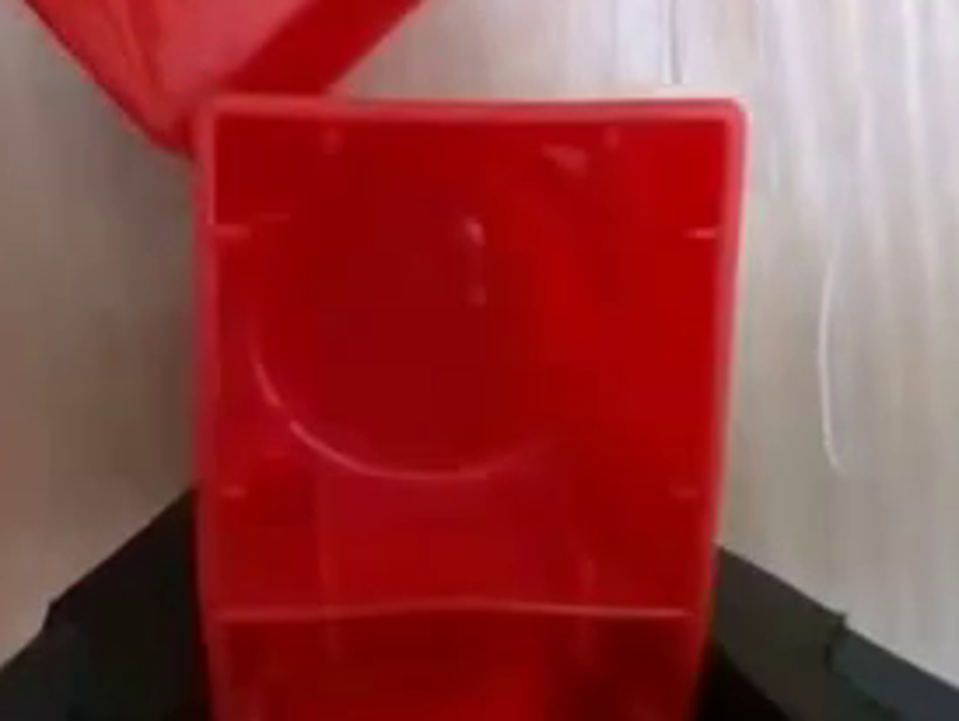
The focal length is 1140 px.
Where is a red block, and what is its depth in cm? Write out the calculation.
Location: (470, 257)
Edges: (201, 523), (715, 523)
Apparent size = 715 − 201 = 514 px
Actual size ≈ 3.2 cm
Distance from the camera = focal length × actual size / apparent size = 1140 × 3.2 / 514 = 7.1 cm
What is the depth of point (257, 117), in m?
0.067
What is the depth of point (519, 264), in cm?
6.8
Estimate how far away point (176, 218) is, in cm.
10.9
